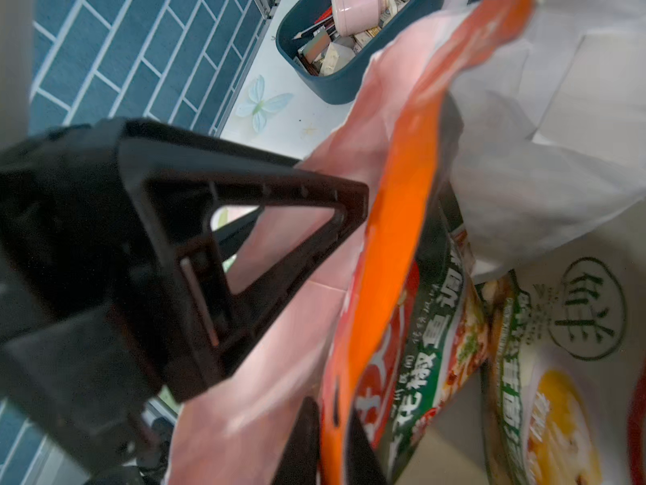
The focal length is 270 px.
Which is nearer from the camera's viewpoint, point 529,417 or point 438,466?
point 529,417

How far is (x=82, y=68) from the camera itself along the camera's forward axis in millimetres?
368

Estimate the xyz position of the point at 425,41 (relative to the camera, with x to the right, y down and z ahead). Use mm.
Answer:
(31, -57, 85)

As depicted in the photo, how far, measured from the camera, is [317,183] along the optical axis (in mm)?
88

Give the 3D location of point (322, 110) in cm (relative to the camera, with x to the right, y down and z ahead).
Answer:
(0.0, -19.5, 44.1)

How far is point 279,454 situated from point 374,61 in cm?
14.1

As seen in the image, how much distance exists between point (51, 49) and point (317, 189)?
0.464m

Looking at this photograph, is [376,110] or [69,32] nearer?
[376,110]

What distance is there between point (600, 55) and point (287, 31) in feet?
1.498

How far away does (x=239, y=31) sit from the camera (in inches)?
22.09

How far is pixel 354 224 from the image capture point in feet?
0.350

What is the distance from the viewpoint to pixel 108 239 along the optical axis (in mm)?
55

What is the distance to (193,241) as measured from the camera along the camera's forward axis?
6.3 centimetres

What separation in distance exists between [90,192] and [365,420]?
3.67 inches

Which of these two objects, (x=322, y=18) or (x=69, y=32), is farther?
(x=322, y=18)

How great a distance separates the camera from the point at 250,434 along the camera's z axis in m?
0.105

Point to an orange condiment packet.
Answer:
[385,252]

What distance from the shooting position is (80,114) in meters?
0.378
